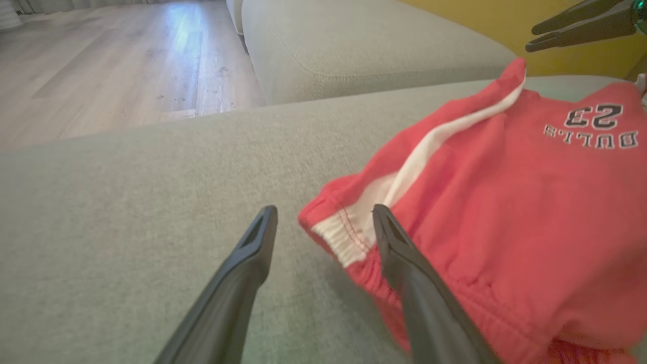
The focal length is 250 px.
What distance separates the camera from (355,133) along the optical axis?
210mm

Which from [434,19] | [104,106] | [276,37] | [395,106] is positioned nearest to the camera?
[395,106]

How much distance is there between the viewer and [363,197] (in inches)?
4.67

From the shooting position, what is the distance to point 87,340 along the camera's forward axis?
96mm

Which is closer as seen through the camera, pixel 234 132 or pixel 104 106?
pixel 234 132

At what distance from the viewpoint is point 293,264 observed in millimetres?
121

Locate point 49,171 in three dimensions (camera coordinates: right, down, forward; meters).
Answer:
(-0.208, -0.016, 0.178)

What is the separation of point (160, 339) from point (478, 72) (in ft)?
2.068

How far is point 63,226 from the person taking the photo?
13.8 centimetres

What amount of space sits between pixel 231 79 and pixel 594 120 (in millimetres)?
1287

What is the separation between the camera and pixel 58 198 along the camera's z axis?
0.155m

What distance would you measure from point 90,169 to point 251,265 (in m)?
0.186

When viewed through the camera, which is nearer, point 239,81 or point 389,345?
point 389,345

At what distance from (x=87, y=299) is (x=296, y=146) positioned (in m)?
0.149

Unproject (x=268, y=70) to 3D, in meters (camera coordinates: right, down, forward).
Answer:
(-0.142, -0.319, 0.643)

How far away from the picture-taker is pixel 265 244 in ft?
0.286

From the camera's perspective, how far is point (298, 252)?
126 millimetres

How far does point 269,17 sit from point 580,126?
2.529ft

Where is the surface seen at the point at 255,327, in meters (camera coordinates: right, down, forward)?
(-0.028, 0.056, 0.101)

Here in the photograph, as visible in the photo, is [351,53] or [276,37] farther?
[276,37]

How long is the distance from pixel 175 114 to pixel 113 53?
3.218 ft

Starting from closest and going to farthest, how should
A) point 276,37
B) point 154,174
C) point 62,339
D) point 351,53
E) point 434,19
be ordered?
point 62,339
point 154,174
point 351,53
point 276,37
point 434,19

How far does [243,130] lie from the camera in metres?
0.216
